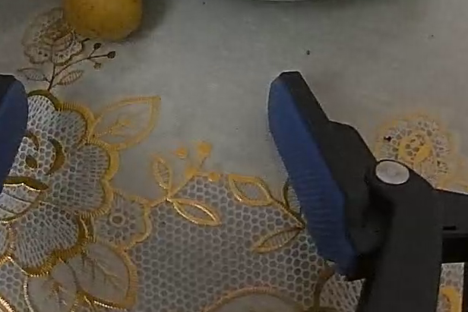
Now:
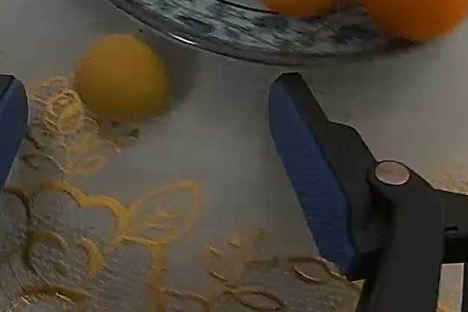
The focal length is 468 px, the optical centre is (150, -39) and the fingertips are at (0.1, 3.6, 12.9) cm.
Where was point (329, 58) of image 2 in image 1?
out of view
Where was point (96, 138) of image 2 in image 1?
[78, 57]
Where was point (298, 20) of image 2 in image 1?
out of view
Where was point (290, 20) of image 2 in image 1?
out of view
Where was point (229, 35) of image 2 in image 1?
out of view
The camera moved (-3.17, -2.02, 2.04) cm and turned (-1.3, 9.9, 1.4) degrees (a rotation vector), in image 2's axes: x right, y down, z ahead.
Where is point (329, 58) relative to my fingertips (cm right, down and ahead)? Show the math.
In image 1: out of view, so can't triangulate
Depth by eye ≈ 11.1 cm
Right of the camera ≈ 4.5 cm
Down from the camera ≈ 2.5 cm
From the fingertips = (right, down, depth) - fingertips = (4.5, 2.5, 11.1) - (0.1, 3.6, 12.9) = (4.4, -1.1, -1.8) cm
Would closing now pinch that exact spot? maybe
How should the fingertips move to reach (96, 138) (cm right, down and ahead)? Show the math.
In image 1: (78, 57)
Lens distortion: large, but it has little effect on this depth
Without the rotation = (78, 57) rotated by (1.3, -9.9, -1.4) degrees = (-5, 53)
Disparity in x = -5 - 96 = -101 px
Pixels from centre = -5 - 150 = -155 px
Depth = (focal length · move right - pixels from centre · move ahead) / disparity = (468 · (-3.17) - (-155) · 2.04) / (-101) = (-1483.56 - (-316.2)) / (-101) = -1167.36 / (-101) = 11.6 cm
Right of the camera ≈ -1.4 cm
Down from the camera ≈ 4.6 cm
From the fingertips = (right, down, depth) - fingertips = (-1.4, 4.6, 11.6) - (0.1, 3.6, 12.9) = (-1.5, 1.0, -1.3) cm
Would closing now pinch that exact spot? yes
